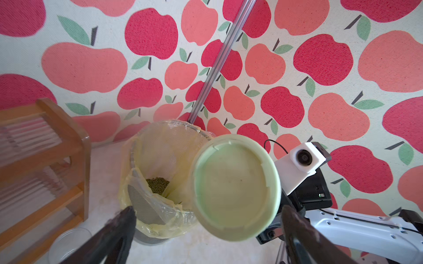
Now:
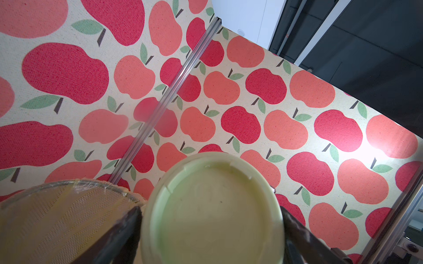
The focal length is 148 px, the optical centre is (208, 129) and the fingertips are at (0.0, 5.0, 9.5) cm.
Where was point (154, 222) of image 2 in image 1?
[199, 163]
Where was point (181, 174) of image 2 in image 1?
[225, 144]
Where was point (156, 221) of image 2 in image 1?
[200, 162]
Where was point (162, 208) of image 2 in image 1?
[207, 156]
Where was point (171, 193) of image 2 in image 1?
[217, 150]
